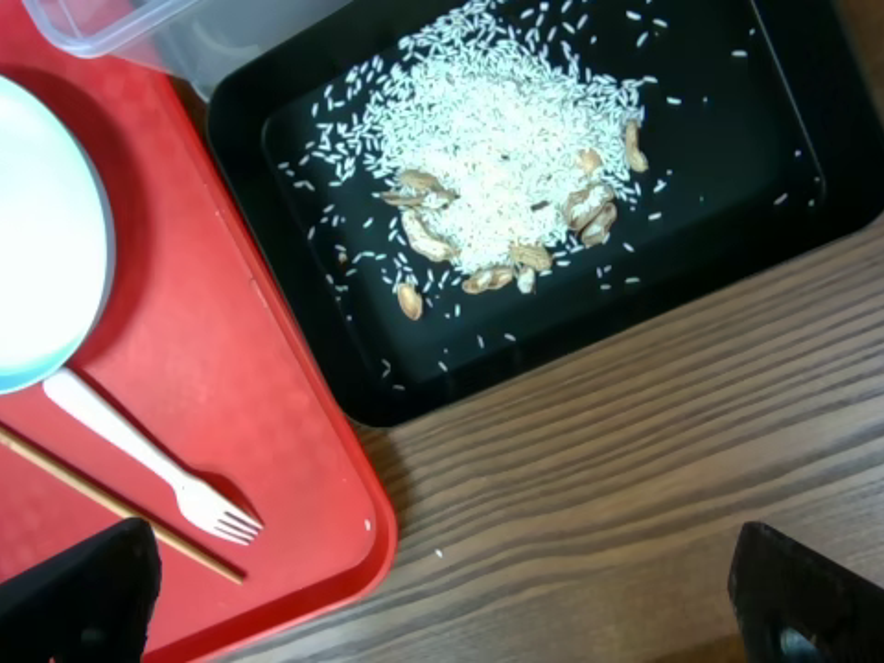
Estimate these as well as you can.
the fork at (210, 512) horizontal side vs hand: left
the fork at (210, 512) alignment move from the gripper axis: 139 millimetres to the left / 174 millimetres down
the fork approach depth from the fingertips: 203 millimetres
